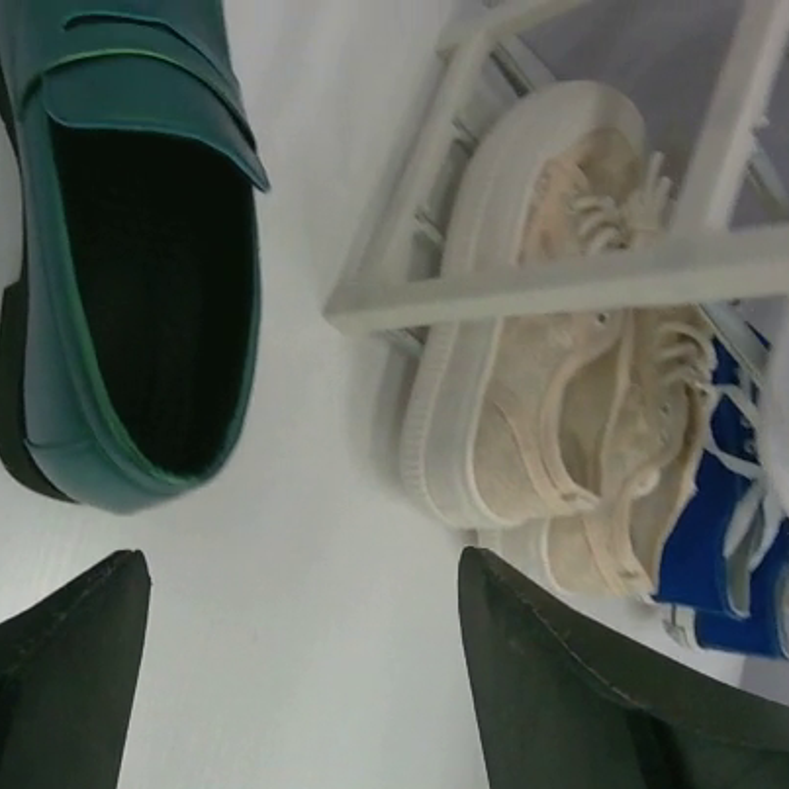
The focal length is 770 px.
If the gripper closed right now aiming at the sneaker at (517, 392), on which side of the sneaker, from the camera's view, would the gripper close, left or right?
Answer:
left
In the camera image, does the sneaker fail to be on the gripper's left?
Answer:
yes
